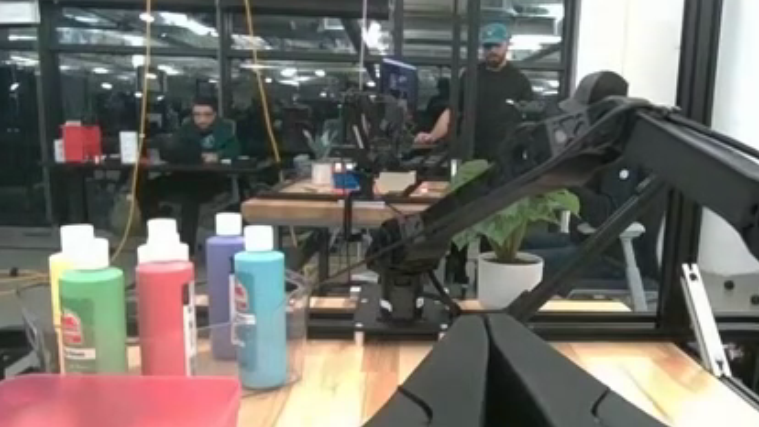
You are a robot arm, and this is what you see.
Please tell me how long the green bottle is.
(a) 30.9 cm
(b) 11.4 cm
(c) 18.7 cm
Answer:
b
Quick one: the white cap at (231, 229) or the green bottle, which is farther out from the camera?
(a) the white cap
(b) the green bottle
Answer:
a
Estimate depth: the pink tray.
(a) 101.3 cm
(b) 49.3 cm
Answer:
b
